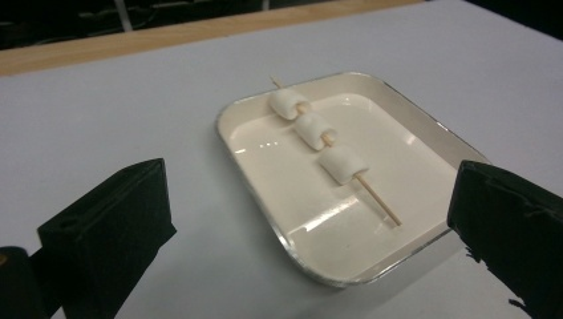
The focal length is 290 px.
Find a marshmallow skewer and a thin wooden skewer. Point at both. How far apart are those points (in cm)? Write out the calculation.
Marshmallow skewer: at (296, 109), depth ≈ 21.8 cm
Thin wooden skewer: at (325, 137), depth ≈ 20.4 cm
Offset in the image plane ≈ 3.0 cm
Depth offset = 21.8 - 20.4 = 1.4 cm
Straight-line distance = √(offset in the image plane² + depth offset²) = √(3.0² + 1.4²) = 3.3 cm
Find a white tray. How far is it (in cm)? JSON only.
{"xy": [344, 242], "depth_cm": 16.1}
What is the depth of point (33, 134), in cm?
20.3
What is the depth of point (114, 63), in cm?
27.1
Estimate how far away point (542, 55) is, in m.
0.348
